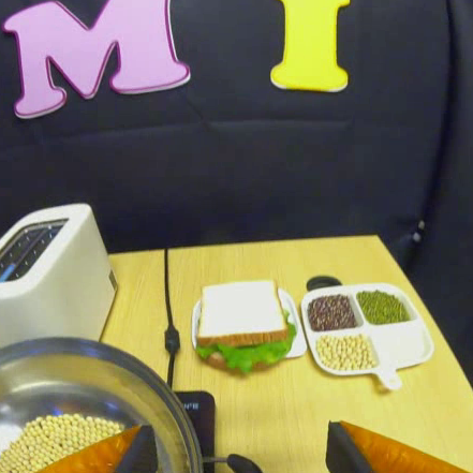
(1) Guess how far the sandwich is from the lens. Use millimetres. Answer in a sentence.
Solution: From the viewpoint of this photo, the sandwich is 377 millimetres away.
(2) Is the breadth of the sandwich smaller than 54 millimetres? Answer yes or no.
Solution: no
